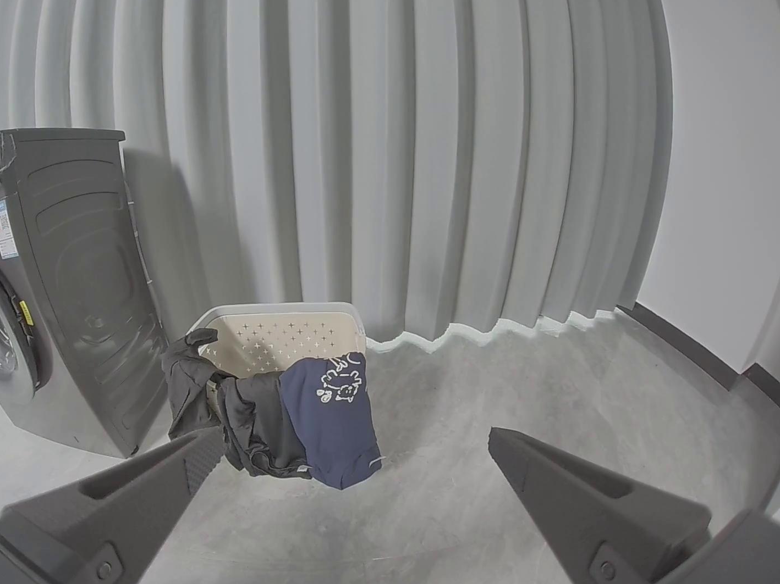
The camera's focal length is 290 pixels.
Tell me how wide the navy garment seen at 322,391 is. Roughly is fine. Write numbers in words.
fourteen centimetres
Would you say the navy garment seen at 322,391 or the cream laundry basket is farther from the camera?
the cream laundry basket
